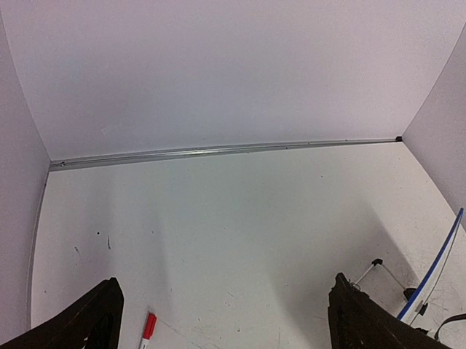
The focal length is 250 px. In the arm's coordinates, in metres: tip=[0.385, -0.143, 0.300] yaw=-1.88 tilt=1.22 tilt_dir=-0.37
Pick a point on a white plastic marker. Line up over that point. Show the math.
White plastic marker: at (151, 321)
Spot straight below the gripper: (194, 342)
Gap right in the picture ≈ -0.067 m
Gap up in the picture ≈ 0.026 m
Picture right, in the arm's axes = (cos(yaw), sin(yaw)) = (cos(-1.88), sin(-1.88)) = (-0.304, -0.953)
Picture up, in the arm's axes = (-sin(yaw), cos(yaw)) = (0.953, -0.304)
Move = gap right · picture right + gap up · picture up = -0.067 · (-0.304, -0.953) + 0.026 · (0.953, -0.304) = (0.045, 0.056) m
New position = tip + move = (0.385, -0.143) + (0.045, 0.056) = (0.430, -0.087) m
Distance to move = √(0.045² + 0.056²) = 0.072 m
Lined up before moving (within 0.02 m)? 0.072 ≥ 0.02, so no
